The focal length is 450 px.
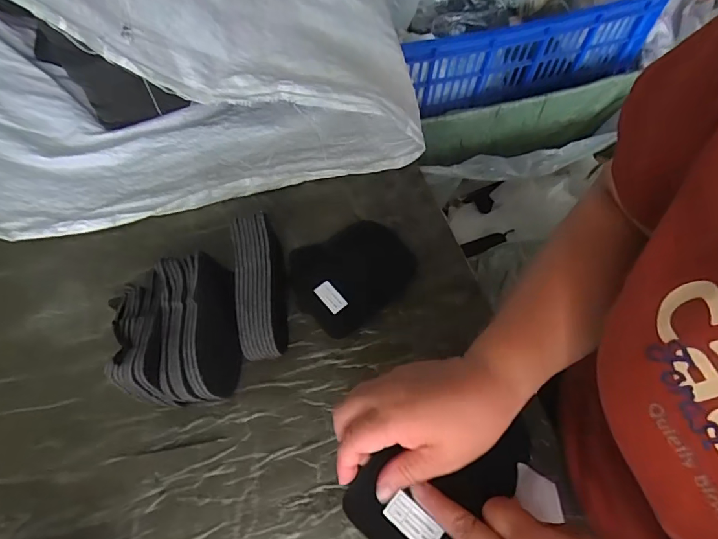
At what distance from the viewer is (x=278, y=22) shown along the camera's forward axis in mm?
565

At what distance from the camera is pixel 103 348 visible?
508mm

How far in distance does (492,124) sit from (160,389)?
0.769m

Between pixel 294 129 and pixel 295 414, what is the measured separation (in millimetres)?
423

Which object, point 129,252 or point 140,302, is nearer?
point 140,302

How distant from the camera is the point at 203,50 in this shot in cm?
50.4

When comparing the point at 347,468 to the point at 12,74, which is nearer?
the point at 347,468

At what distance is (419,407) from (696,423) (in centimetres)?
14.7

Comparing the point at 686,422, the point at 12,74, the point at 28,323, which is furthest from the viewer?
the point at 12,74

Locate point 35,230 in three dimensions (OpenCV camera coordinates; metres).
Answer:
(-0.406, -0.048, 0.561)

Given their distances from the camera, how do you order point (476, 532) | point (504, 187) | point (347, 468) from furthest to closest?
point (504, 187), point (347, 468), point (476, 532)

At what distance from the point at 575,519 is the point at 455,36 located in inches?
29.35

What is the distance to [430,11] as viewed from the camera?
881mm

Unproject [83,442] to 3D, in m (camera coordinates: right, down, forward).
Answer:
(-0.283, 0.177, 0.458)

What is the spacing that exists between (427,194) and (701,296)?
437 millimetres

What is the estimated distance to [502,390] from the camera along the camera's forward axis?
1.014 feet

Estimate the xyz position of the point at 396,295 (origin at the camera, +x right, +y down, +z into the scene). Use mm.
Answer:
(45, 30, 542)

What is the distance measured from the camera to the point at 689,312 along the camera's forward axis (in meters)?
0.221

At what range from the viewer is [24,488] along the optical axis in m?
0.434

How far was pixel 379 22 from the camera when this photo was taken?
60.5 centimetres

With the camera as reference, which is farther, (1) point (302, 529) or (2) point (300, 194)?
(2) point (300, 194)

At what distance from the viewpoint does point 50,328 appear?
520 mm

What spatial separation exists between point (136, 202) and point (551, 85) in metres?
0.868
